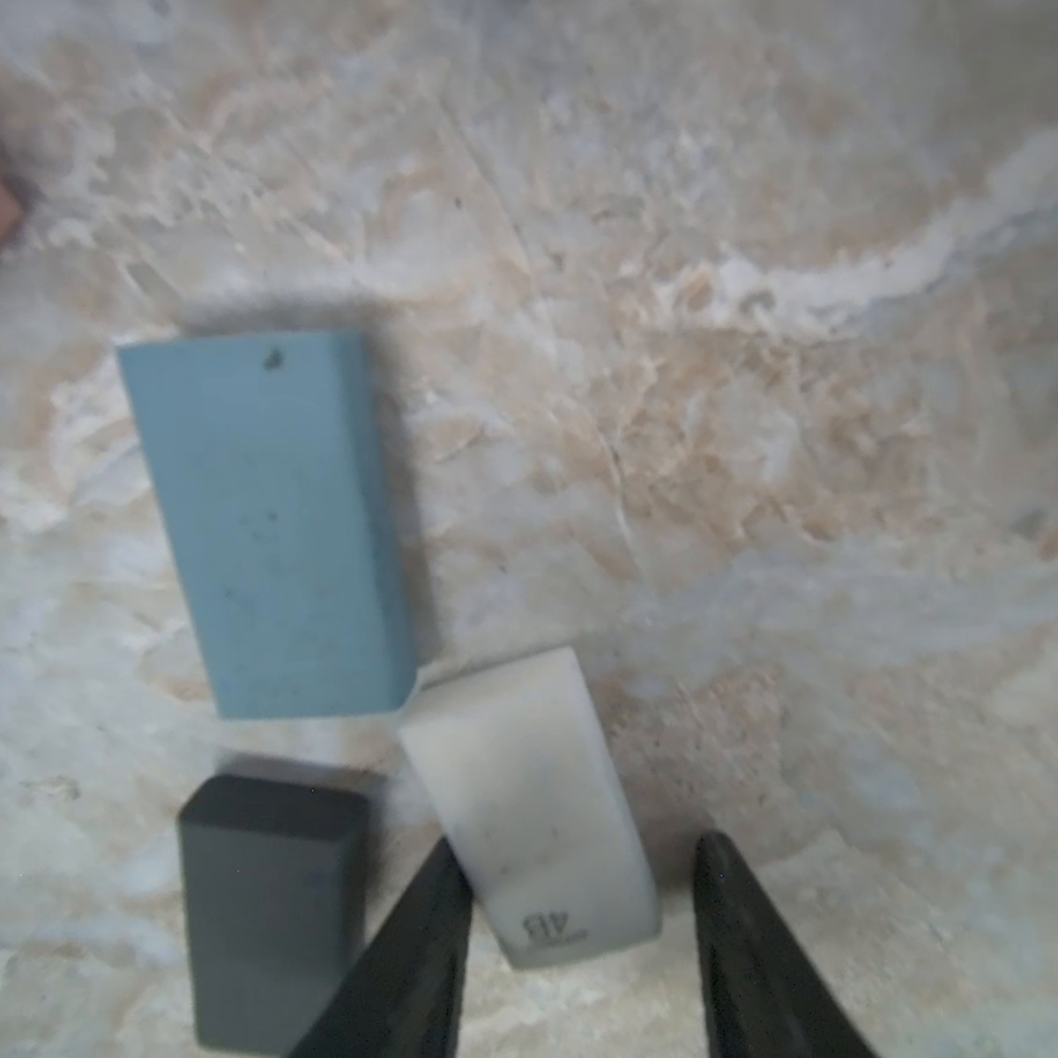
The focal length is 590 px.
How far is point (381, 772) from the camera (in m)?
0.092
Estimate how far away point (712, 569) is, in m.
0.081
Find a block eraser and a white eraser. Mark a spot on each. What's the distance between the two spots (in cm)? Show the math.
Block eraser: at (252, 413), depth ≈ 6.5 cm
White eraser: at (505, 747), depth ≈ 8.0 cm
Offset in the image plane ≈ 4.7 cm
Depth offset = 8.0 - 6.5 = 1.5 cm
Straight-line distance = √(offset in the image plane² + depth offset²) = √(4.7² + 1.5²) = 4.9 cm
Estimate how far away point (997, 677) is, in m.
0.085
